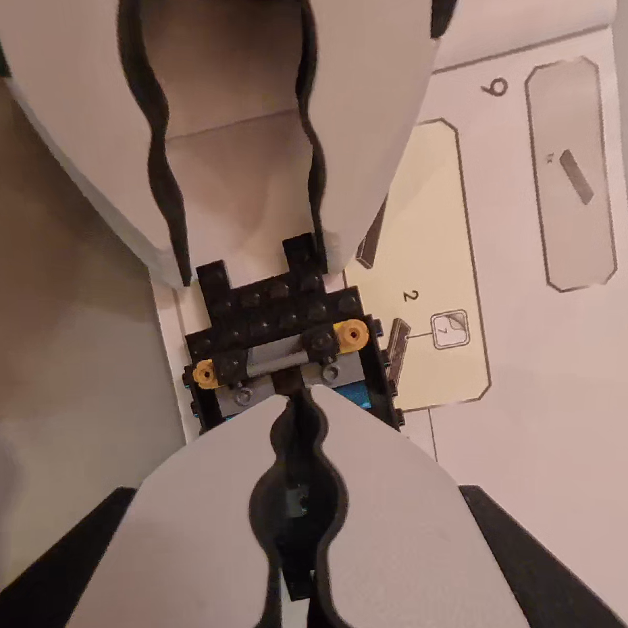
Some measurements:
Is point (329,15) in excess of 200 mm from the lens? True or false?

False.

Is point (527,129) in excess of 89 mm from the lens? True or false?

True.

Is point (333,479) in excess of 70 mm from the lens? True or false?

True.

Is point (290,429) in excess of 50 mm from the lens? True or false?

True.

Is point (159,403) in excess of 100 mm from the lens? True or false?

True.

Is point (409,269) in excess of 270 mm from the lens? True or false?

False.

